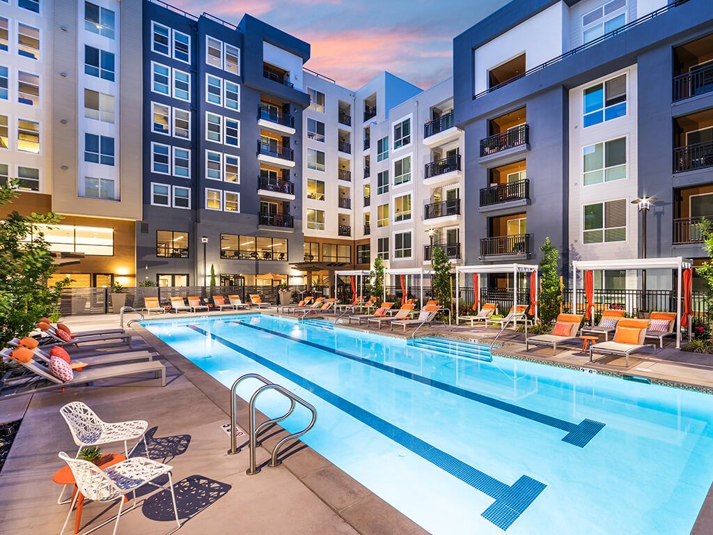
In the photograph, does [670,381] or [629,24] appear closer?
[670,381]

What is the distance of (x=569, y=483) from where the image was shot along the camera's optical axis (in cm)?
418

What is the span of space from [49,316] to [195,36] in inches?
1052

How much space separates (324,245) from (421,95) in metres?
15.8

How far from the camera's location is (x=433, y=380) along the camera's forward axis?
8.32 metres

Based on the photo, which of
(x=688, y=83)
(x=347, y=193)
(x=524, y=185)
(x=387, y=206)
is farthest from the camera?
(x=347, y=193)

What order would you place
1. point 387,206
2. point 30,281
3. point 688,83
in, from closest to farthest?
point 30,281
point 688,83
point 387,206

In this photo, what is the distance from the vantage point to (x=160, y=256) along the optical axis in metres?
24.7

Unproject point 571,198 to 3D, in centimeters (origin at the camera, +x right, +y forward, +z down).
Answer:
(1040, 1736, -335)

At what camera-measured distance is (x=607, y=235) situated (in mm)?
16047

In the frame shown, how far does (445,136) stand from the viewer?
23.0 meters

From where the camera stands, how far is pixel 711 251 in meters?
8.98

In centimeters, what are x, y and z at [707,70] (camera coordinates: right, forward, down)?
(1402, 1434, -787)

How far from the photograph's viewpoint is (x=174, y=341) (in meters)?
13.0

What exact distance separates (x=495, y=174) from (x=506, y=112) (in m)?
3.32

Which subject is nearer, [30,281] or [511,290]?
[30,281]

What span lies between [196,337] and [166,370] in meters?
6.83

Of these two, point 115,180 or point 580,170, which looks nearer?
point 580,170

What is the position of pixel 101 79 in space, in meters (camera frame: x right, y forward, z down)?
(-16.43, 23.09, -12.13)

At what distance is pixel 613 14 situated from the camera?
16.6 metres

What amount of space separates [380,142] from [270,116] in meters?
9.54

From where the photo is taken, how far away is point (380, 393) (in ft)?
24.6

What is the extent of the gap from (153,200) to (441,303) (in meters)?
20.5
